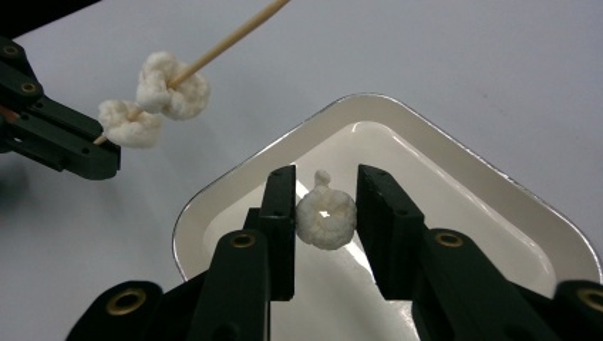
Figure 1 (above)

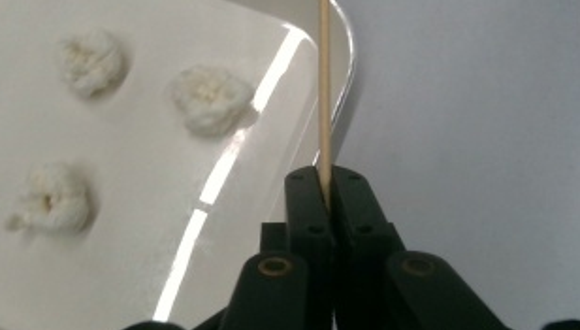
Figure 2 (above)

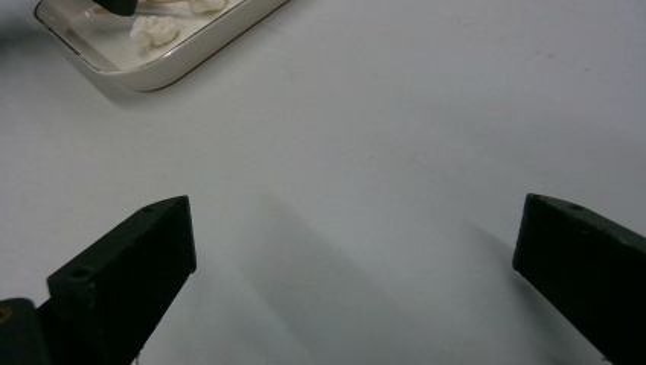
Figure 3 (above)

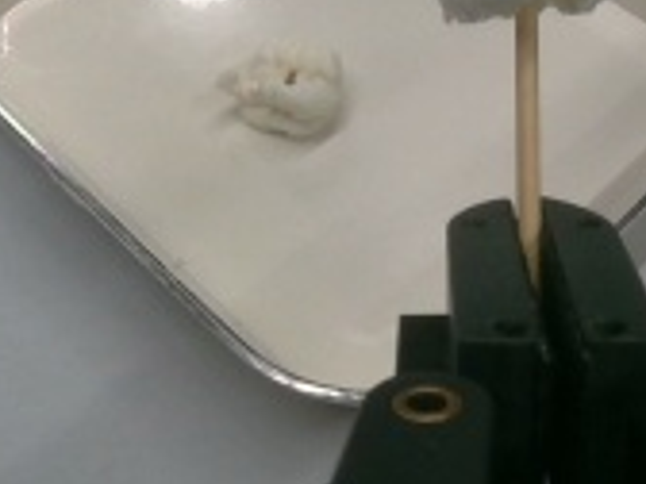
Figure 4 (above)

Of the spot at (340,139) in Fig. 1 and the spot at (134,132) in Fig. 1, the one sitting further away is the spot at (340,139) in Fig. 1.
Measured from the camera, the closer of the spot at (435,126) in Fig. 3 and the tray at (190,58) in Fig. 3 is the spot at (435,126) in Fig. 3.
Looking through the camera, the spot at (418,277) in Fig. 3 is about ten centimetres away.
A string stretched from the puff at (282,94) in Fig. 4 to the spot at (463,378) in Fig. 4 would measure eleven centimetres.
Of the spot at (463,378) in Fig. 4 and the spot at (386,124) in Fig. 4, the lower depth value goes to the spot at (463,378) in Fig. 4.
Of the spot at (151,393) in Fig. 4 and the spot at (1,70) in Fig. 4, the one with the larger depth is the spot at (1,70) in Fig. 4.
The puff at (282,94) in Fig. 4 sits eighteen centimetres from the camera.
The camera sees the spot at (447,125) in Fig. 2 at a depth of fourteen centimetres.
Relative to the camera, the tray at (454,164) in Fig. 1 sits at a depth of sixteen centimetres.
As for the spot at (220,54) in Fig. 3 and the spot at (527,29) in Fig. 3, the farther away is the spot at (220,54) in Fig. 3.
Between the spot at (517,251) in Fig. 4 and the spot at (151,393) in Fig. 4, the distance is eight centimetres.
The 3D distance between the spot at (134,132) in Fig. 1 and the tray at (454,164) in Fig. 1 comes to fifteen centimetres.
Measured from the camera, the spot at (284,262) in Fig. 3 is eleven centimetres away.
